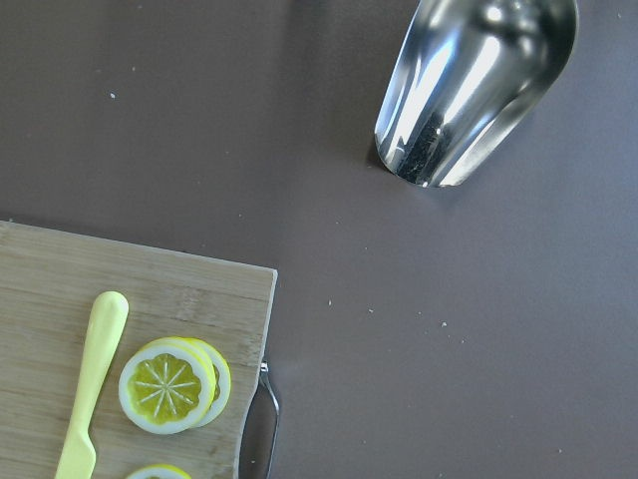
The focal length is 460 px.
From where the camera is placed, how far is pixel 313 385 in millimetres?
320

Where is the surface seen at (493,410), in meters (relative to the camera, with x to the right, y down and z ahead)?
(0.121, 0.120, 0.322)

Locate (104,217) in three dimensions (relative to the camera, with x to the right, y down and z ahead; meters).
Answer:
(-0.148, -0.014, 0.316)

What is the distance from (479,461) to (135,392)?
0.781ft

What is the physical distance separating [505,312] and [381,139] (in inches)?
5.82

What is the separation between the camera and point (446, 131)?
0.973ft

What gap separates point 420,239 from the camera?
319 millimetres

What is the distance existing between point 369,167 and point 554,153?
128 millimetres

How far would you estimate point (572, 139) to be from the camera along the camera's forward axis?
0.317 m

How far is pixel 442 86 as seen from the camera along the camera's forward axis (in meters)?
0.293

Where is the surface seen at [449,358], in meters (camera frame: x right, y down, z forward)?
(0.090, 0.084, 0.321)

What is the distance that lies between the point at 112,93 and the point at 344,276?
0.203 metres

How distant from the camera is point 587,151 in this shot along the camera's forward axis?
318 millimetres

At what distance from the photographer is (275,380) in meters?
0.319

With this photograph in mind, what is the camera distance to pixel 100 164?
316mm

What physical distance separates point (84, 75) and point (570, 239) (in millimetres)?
353

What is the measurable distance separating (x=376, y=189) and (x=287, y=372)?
141 mm

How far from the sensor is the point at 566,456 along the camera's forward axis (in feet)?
1.059
